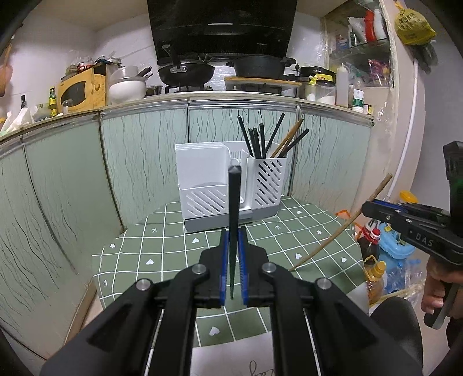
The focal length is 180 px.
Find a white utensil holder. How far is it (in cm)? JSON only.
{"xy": [203, 163], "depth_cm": 35.1}
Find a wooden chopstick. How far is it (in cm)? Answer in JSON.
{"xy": [295, 128], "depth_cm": 34.0}
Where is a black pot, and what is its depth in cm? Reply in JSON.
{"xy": [249, 65], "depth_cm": 75.2}
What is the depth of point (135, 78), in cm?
57.4
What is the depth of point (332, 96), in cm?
64.9
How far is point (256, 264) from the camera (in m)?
0.084
